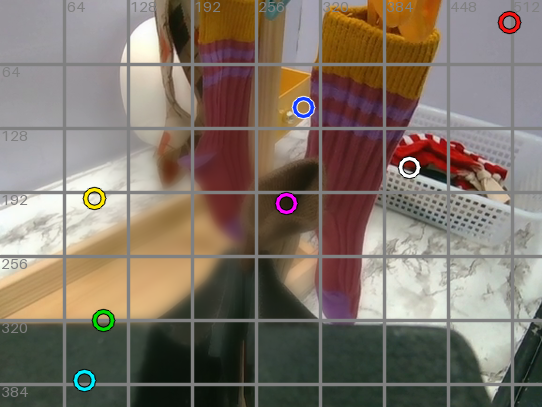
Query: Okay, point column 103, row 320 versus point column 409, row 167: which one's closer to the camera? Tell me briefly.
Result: The nearer one is point column 103, row 320.
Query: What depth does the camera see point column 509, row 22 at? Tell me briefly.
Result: Roughly 65 centimetres from the viewpoint.
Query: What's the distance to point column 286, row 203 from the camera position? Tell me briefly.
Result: The depth is 15 centimetres.
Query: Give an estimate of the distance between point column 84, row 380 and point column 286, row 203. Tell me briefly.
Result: 12 centimetres
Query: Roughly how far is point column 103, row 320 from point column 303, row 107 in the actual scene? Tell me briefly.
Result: About 46 centimetres apart.
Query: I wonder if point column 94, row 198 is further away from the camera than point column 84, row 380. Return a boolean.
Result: True
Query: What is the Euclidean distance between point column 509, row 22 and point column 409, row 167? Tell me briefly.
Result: They're about 30 centimetres apart.
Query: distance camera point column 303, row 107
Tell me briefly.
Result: 65 centimetres, roughly.
